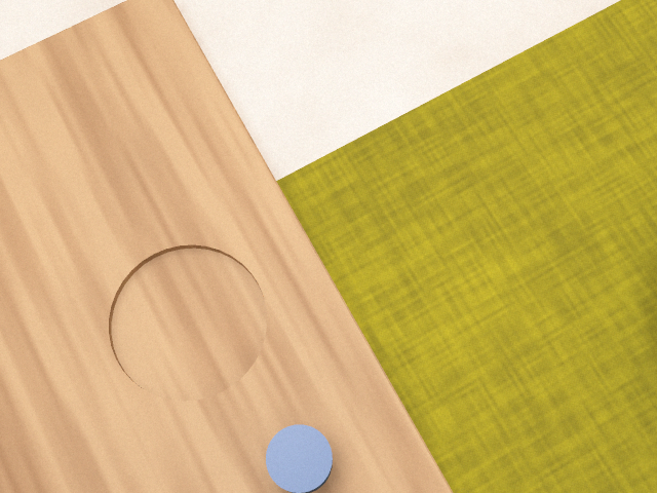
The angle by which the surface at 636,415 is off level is 0°.
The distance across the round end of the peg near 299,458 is 16 mm.
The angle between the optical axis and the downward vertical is 16°.
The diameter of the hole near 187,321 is 44 mm.
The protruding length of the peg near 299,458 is 18 mm.
